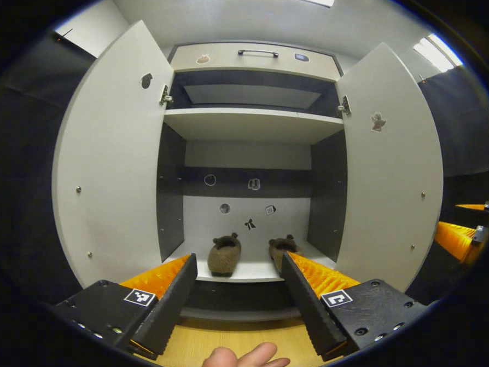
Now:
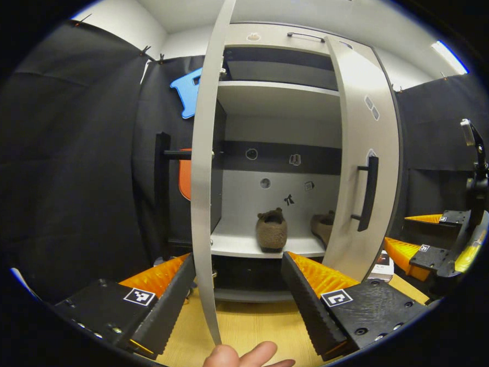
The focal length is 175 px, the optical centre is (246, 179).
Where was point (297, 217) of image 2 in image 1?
[255, 242]
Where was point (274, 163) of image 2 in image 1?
[233, 188]
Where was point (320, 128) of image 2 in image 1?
[281, 151]
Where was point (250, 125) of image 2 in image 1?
[208, 151]
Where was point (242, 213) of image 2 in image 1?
[200, 238]
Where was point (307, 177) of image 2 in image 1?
[268, 201]
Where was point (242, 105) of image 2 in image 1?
[199, 132]
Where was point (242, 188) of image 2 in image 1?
[201, 214]
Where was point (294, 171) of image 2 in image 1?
[254, 196]
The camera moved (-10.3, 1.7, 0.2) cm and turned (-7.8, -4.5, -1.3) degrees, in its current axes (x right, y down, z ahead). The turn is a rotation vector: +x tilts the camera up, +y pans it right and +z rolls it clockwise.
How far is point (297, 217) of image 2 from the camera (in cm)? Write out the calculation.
In image 1: (255, 242)
Lens distortion: too large to triangulate
Depth by eye ≈ 66.6 cm
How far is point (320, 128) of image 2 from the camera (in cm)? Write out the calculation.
In image 1: (281, 151)
Lens distortion: too large to triangulate
Depth by eye ≈ 62.1 cm
